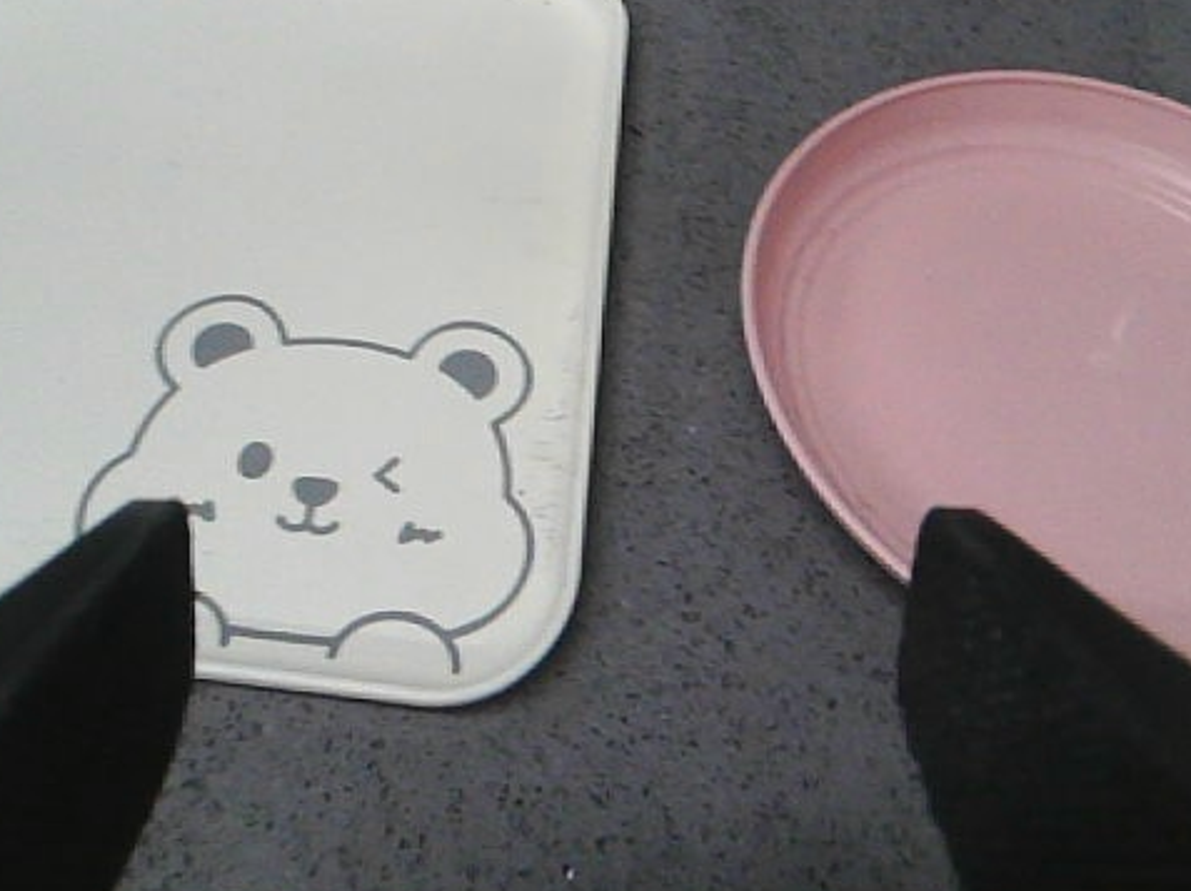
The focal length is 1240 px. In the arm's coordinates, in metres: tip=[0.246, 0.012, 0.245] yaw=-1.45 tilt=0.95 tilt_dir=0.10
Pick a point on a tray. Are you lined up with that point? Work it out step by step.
Tray: at (208, 210)
Going straight down, the gripper lands at: (512, 878)
Gap right in the image ~ -0.096 m
Gap up in the image ~ 0.183 m
Image right, in the arm's axes = (cos(yaw), sin(yaw)) = (cos(-1.45), sin(-1.45)) = (0.121, -0.993)
Image up, in the arm's axes = (-sin(yaw), cos(yaw)) = (0.993, 0.121)
Move = gap right * image right + gap up * image up = -0.096 * (0.121, -0.993) + 0.183 * (0.993, 0.121) = (0.170, 0.117) m
Target = tip + move = (0.246, 0.012) + (0.170, 0.117) = (0.416, 0.129) m
Distance to move = sqrt(0.170**2 + 0.117**2) = 0.206 m
Lined up (within 0.02 m)? 0.206 >= 0.02, so no
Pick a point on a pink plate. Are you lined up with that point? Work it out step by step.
Pink plate: at (1047, 300)
Going straight down, the gripper lands at: (512, 878)
Gap right in the image ~ 0.156 m
Gap up in the image ~ 0.158 m
Image right, in the arm's axes = (cos(yaw), sin(yaw)) = (cos(-1.45), sin(-1.45)) = (0.121, -0.993)
Image up, in the arm's axes = (-sin(yaw), cos(yaw)) = (0.993, 0.121)
Move = gap right * image right + gap up * image up = 0.156 * (0.121, -0.993) + 0.158 * (0.993, 0.121) = (0.176, -0.136) m
Target = tip + move = (0.246, 0.012) + (0.176, -0.136) = (0.422, -0.124) m
Distance to move = sqrt(0.176**2 + (-0.136)**2) = 0.222 m
Lined up (within 0.02 m)? 0.222 >= 0.02, so no
